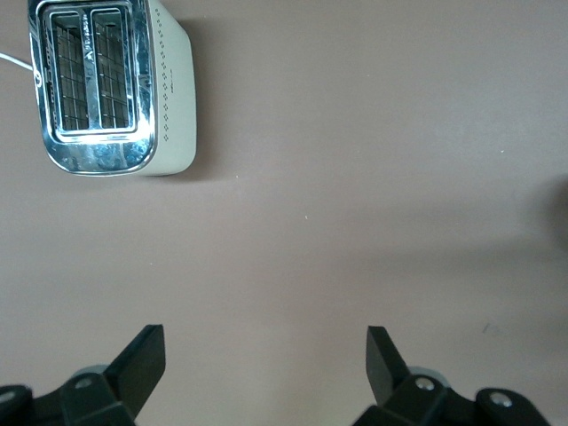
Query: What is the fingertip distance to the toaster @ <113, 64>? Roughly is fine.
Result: Close to 44 centimeters.
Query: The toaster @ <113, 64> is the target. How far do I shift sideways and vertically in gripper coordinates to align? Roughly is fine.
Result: Shift 21 centimeters left and 23 centimeters up.
